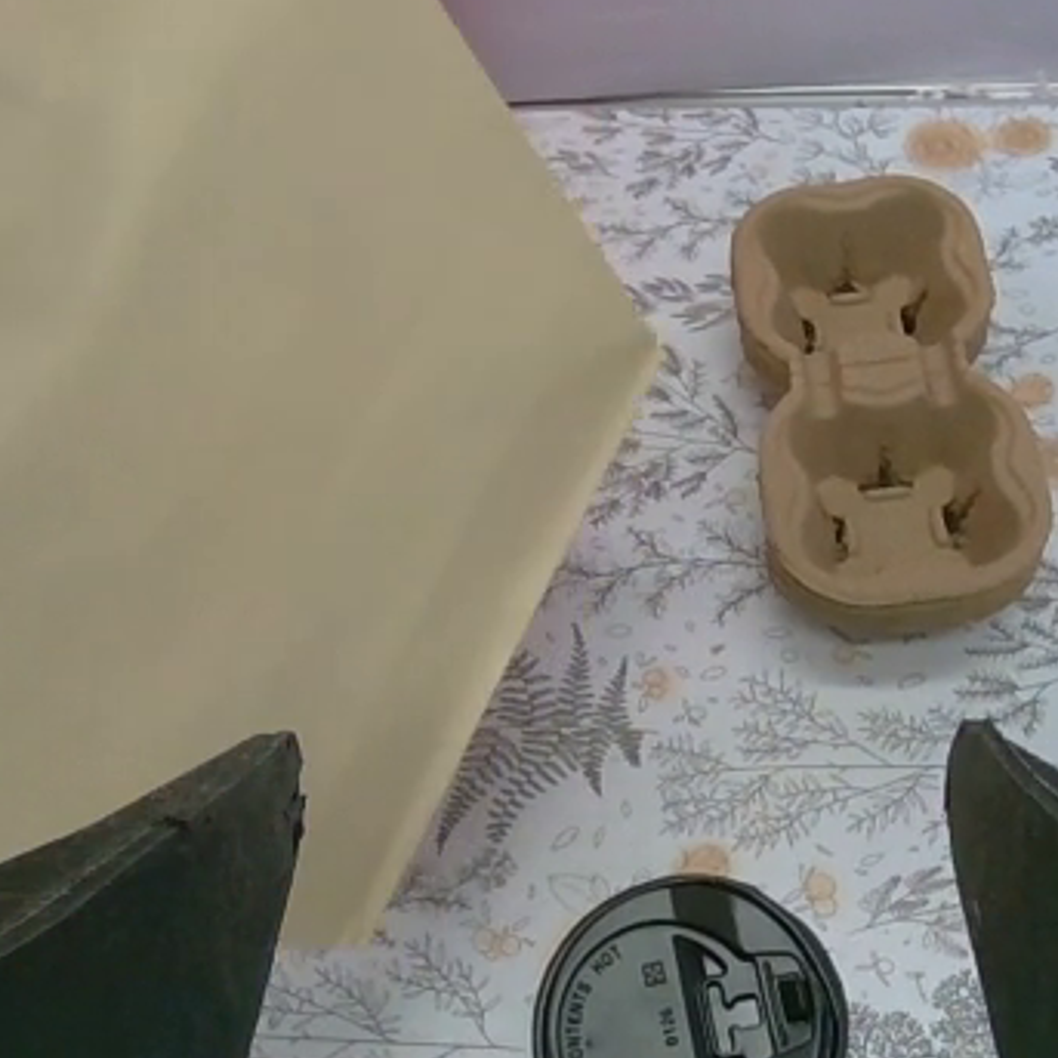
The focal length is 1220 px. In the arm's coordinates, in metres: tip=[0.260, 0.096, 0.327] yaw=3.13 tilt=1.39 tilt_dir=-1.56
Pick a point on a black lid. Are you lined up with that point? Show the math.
Black lid: pixel (689, 1007)
Going straight down, the gripper lands at: (733, 1052)
Error right in the picture ≈ -0.012 m
Error up in the picture ≈ 0.013 m
Picture right, in the arm's axes = (cos(yaw), sin(yaw)) = (cos(3.13), sin(3.13)) = (-1.000, 0.012)
Picture up, in the arm's axes = (-sin(yaw), cos(yaw)) = (-0.012, -1.000)
Move = error right × picture right + error up × picture up = -0.012 × (-1.000, 0.012) + 0.013 × (-0.012, -1.000) = (0.012, -0.013) m
New position = tip + move = (0.260, 0.096) + (0.012, -0.013) = (0.272, 0.083) m
Length of the move = √(0.012² + (-0.013)²) = 0.018 m
Lined up (within 0.02 m)? 0.018 < 0.02, so yes
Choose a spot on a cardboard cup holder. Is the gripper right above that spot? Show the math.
Cardboard cup holder: pixel (902, 461)
Going straight down, the gripper lands at: (733, 1052)
Error right in the picture ≈ 0.074 m
Error up in the picture ≈ 0.242 m
Picture right, in the arm's axes = (cos(yaw), sin(yaw)) = (cos(3.13), sin(3.13)) = (-1.000, 0.012)
Picture up, in the arm's axes = (-sin(yaw), cos(yaw)) = (-0.012, -1.000)
Move = error right × picture right + error up × picture up = 0.074 × (-1.000, 0.012) + 0.242 × (-0.012, -1.000) = (-0.077, -0.241) m
New position = tip + move = (0.260, 0.096) + (-0.077, -0.241) = (0.183, -0.145) m
Length of the move = √((-0.077)² + (-0.241)²) = 0.253 m
Lined up (within 0.02 m)? 0.253 ≥ 0.02, so no
